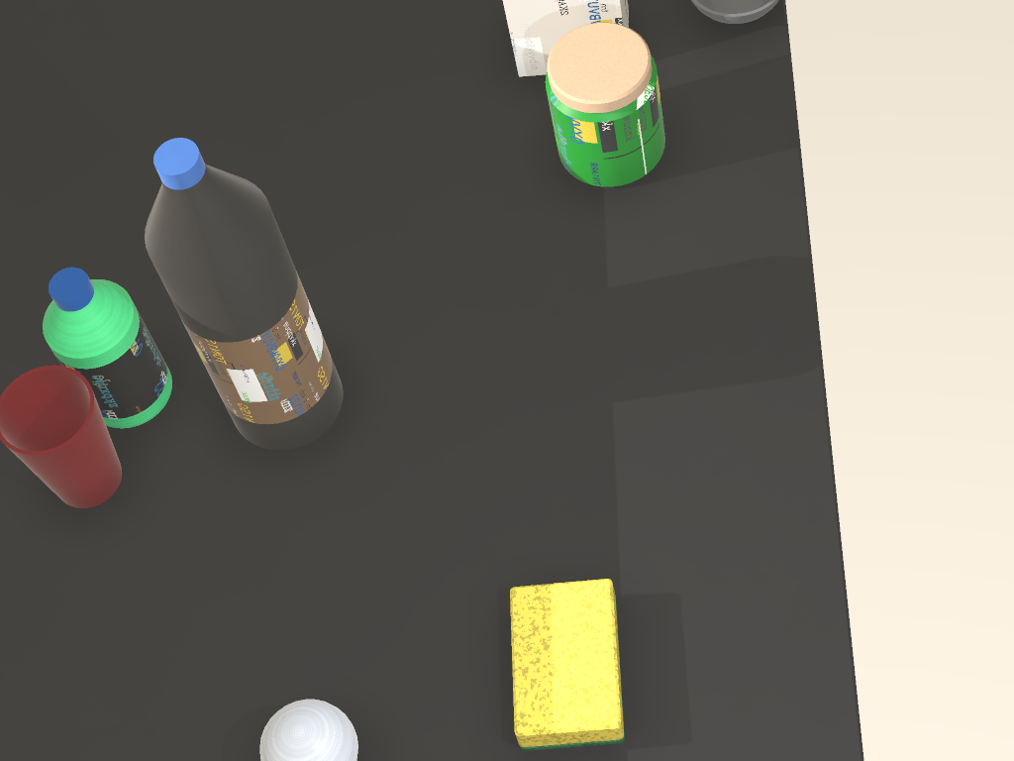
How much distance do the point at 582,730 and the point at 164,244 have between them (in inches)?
16.85

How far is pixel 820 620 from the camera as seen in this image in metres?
1.454

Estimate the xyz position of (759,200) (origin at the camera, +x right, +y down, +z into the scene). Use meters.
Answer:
(0.198, -0.141, 1.642)

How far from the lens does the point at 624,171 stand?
5.404 feet

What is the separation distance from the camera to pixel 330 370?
5.129 feet

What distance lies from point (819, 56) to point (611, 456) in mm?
1244

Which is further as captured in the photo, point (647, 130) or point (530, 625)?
point (647, 130)

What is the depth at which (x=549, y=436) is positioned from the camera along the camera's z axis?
1560 millimetres

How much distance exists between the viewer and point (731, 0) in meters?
1.745

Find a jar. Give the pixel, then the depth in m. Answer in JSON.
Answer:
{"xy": [605, 104], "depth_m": 1.579}

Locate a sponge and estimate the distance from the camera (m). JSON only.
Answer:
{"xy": [566, 665], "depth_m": 1.430}

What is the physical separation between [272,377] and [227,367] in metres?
0.034

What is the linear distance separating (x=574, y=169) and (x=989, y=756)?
86.4 centimetres

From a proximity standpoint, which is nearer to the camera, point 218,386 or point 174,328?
point 218,386

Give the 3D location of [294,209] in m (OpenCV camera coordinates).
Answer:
(-0.173, -0.139, 1.702)

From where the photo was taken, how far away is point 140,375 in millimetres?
1573

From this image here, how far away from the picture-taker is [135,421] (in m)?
1.610

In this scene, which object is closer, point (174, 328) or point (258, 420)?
point (258, 420)

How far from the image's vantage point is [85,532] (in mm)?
1573
